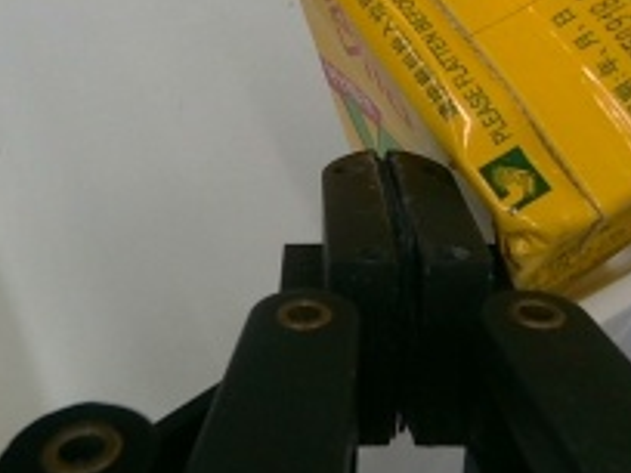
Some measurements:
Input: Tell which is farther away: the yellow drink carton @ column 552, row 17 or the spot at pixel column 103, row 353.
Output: Looks like the spot at pixel column 103, row 353.
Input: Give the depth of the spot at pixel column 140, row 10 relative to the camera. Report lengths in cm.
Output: Roughly 22.6 cm.
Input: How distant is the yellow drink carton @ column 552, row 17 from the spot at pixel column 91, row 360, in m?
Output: It comes to 0.168 m.
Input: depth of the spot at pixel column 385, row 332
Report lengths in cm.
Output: Its depth is about 7.8 cm.
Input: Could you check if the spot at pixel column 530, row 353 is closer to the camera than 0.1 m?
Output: Yes
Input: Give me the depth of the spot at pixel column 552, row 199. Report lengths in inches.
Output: 3.0 in or so.
